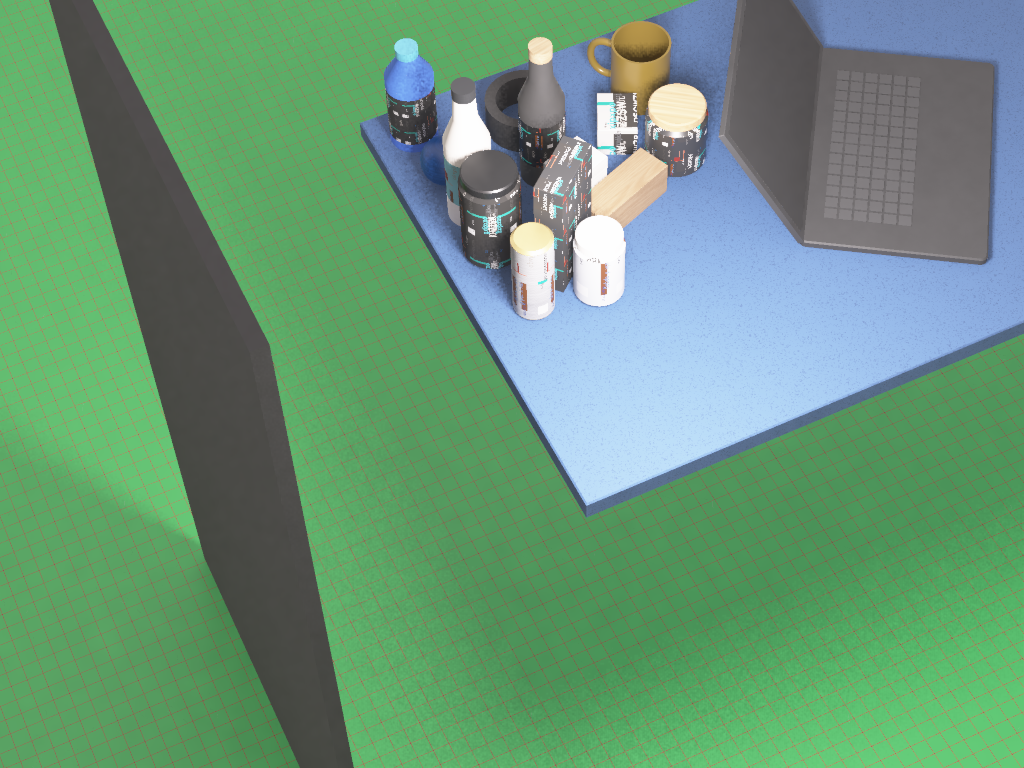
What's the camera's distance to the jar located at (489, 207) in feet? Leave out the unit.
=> 8.5
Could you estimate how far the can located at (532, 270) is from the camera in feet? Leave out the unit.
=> 8.4
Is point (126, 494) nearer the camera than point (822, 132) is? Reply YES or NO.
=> NO
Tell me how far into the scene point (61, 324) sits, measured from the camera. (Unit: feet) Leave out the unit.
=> 12.4
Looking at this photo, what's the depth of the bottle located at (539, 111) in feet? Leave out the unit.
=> 8.7
